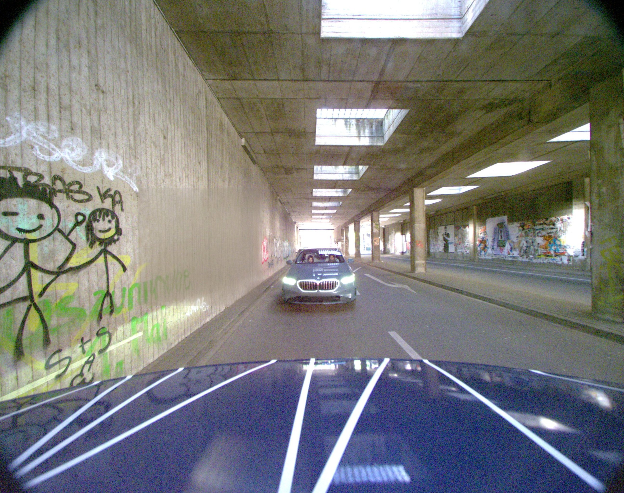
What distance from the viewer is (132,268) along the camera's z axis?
262cm

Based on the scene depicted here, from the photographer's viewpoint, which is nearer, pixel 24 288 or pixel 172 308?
pixel 24 288

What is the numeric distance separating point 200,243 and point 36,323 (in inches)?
103

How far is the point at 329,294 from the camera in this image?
524 cm

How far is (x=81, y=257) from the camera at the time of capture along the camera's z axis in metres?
2.05

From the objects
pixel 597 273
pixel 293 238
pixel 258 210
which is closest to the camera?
pixel 597 273

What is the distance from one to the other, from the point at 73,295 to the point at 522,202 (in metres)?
19.6

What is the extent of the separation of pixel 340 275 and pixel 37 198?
15.8 ft

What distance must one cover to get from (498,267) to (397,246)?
2010cm

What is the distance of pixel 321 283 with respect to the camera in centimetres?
512

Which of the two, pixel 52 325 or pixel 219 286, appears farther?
pixel 219 286

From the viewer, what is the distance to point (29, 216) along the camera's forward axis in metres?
1.68

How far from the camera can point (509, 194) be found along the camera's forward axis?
14455 mm

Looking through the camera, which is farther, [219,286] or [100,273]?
[219,286]

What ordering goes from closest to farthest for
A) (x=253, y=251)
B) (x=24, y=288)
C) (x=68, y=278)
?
(x=24, y=288) < (x=68, y=278) < (x=253, y=251)

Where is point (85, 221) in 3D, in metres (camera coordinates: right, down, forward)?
(-2.17, -0.26, 2.09)

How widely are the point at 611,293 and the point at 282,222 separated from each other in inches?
593

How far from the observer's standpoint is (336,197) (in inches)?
581

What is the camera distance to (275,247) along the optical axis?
1302cm

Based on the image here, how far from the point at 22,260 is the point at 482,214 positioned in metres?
22.0

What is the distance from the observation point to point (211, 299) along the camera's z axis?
4.67 metres

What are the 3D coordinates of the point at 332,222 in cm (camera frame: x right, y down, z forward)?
(276, -371, 3095)

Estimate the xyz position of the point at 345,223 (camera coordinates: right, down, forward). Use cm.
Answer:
(464, -364, 3137)
